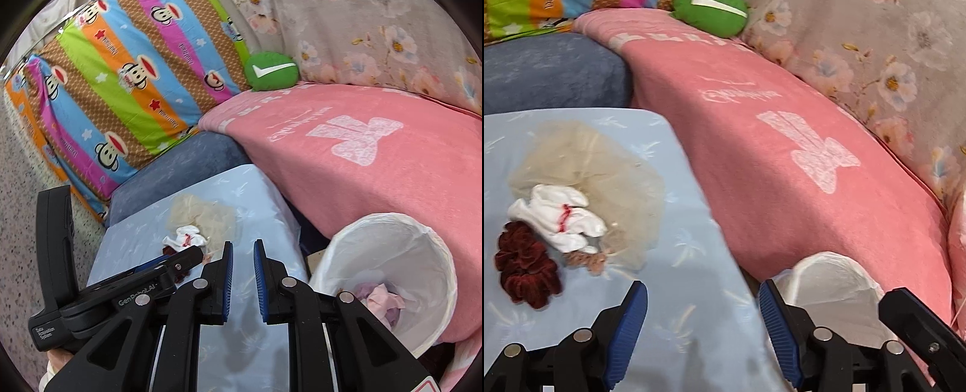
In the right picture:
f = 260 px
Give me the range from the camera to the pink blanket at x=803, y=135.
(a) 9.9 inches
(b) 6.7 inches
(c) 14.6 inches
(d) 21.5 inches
d

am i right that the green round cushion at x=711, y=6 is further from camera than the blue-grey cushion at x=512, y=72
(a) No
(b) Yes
b

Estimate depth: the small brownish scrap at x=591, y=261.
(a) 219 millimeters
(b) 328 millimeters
a

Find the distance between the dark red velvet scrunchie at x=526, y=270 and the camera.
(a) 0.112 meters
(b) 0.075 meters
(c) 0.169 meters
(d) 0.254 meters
c

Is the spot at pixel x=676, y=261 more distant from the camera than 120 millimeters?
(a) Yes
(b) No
a

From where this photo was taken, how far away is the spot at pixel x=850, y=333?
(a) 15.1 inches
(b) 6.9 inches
a

